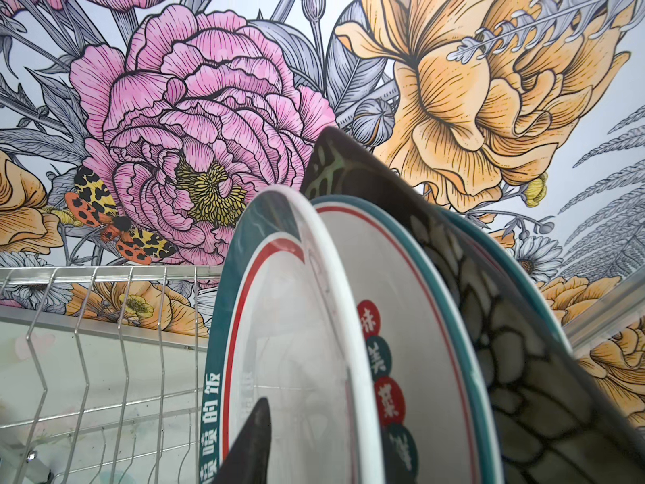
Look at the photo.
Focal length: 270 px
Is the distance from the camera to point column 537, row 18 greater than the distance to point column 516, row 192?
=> no
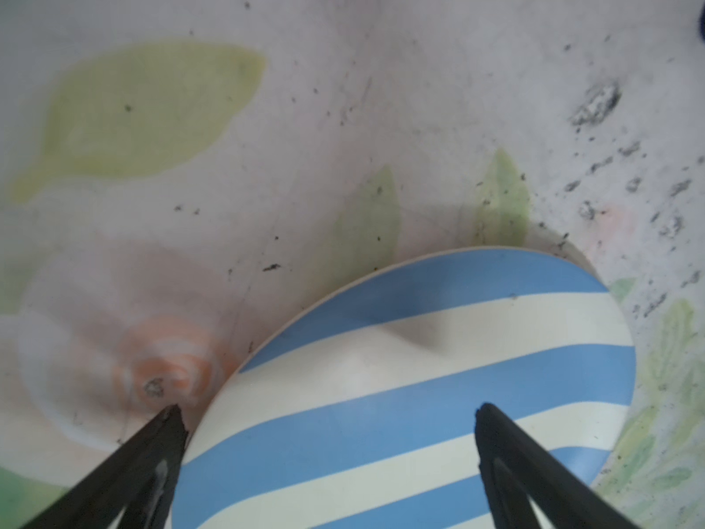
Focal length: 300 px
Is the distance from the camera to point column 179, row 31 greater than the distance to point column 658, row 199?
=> no
